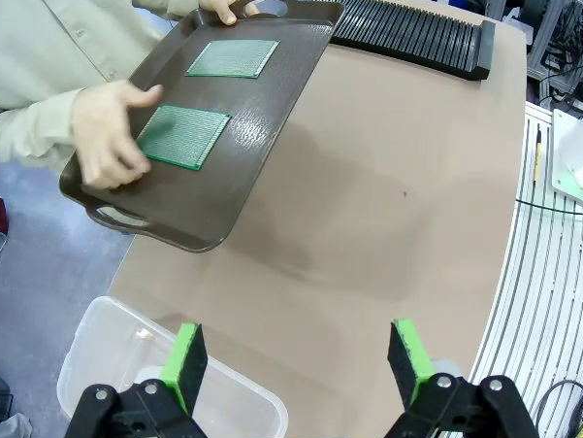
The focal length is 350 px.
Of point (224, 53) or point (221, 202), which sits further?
point (224, 53)

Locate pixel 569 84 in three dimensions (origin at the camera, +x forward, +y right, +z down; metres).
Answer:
(1.355, 1.496, -0.727)

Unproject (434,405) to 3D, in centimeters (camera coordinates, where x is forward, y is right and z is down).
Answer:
(8.3, 4.0, 5.2)

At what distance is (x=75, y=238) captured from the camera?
64.34 inches

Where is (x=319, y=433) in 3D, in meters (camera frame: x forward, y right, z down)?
(0.426, 0.038, 0.300)

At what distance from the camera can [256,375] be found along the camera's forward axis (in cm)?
47.1

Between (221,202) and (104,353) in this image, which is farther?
(104,353)

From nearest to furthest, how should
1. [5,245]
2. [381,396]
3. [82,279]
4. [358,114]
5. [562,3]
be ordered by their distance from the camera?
[381,396], [358,114], [562,3], [82,279], [5,245]

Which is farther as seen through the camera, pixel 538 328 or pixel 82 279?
pixel 82 279

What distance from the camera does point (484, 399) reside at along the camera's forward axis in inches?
3.28

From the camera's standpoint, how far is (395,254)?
0.506m

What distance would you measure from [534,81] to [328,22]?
1.705 meters

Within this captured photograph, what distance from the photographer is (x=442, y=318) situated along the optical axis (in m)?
0.459

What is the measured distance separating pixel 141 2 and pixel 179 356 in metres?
0.680

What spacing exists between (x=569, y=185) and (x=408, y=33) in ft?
1.626

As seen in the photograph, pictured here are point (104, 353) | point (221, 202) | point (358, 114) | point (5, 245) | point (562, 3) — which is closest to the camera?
point (221, 202)

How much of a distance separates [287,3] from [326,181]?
292 millimetres

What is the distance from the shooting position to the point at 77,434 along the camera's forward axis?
6.6 centimetres

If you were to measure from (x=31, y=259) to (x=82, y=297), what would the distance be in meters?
0.536

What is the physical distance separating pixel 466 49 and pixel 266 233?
0.557 m

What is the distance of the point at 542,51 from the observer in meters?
1.307

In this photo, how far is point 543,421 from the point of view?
18.18 inches

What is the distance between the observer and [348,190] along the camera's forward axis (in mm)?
557
